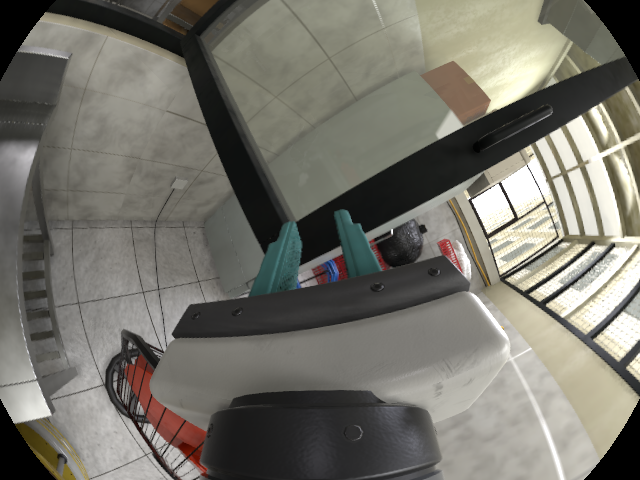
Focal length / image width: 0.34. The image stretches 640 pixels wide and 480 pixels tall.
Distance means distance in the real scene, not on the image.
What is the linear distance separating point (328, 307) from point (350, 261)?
4.4cm

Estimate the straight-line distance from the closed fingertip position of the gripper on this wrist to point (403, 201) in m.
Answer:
0.133

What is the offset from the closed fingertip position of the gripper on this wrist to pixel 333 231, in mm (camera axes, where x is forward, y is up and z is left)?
(111, 2, -21)

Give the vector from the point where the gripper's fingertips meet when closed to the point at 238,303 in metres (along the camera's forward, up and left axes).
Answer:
(-0.109, -0.034, 0.029)

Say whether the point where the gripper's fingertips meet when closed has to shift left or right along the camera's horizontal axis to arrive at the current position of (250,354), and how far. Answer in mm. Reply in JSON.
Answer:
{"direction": "left", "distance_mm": 17}

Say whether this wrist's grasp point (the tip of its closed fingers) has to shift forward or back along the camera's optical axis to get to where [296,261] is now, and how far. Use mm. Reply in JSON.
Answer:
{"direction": "back", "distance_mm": 33}

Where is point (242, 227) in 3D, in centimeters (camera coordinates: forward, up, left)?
(128.8, 7.8, 48.6)

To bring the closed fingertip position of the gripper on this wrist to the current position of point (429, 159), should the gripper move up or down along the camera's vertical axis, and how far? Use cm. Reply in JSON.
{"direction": "up", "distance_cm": 9.0}

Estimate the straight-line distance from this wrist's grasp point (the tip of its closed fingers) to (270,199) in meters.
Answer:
0.167

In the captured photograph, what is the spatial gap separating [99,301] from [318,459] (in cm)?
133.7

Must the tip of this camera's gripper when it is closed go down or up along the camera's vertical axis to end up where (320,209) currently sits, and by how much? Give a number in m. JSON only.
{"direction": "up", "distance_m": 0.033}

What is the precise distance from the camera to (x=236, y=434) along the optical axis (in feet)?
0.086

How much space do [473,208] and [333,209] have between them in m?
3.151

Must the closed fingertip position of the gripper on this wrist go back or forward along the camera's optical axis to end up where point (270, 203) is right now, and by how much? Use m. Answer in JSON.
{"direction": "forward", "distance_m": 0.140}

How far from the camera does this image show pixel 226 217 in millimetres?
1358

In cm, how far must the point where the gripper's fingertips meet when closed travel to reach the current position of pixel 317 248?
12.7

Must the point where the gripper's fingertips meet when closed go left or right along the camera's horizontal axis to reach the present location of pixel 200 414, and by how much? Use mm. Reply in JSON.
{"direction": "left", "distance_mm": 32}

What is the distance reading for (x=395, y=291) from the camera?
0.208 feet

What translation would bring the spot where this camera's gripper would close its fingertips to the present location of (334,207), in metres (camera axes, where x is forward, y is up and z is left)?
(0.104, 0.034, -0.022)

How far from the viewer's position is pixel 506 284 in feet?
6.729
